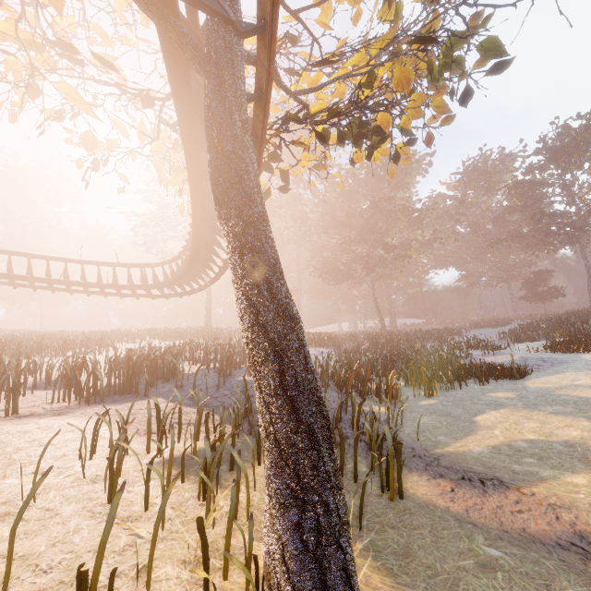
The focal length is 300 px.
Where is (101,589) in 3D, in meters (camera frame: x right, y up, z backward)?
(-1.92, -2.90, -2.92)

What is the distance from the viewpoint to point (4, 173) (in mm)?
46000

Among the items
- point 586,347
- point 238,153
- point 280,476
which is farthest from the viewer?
point 586,347

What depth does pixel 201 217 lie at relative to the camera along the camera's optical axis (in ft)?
29.1

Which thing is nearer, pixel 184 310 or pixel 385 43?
pixel 385 43

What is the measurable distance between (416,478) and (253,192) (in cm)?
532

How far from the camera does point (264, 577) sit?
2609mm

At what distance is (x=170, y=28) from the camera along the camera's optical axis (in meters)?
3.38

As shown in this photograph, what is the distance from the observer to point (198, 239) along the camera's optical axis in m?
10.3

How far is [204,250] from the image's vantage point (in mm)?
12078

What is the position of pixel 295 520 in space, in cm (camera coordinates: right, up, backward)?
(0, -186, -245)

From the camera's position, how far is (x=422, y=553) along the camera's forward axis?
346 centimetres

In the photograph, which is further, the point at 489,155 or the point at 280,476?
the point at 489,155

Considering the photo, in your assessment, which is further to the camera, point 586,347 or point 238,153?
point 586,347

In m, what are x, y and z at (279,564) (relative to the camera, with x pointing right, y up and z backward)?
(-0.13, -2.22, -2.44)

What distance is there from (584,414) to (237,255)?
9.59m

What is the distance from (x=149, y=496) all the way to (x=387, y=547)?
3.18 m

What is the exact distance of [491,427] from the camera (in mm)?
7473

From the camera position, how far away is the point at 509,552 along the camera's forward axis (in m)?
3.48

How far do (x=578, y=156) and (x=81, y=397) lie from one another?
57.0 m

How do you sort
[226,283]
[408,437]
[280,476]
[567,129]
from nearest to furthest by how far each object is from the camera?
[280,476] → [408,437] → [567,129] → [226,283]

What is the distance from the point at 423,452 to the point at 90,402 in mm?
8869

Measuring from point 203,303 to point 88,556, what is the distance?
5768 cm
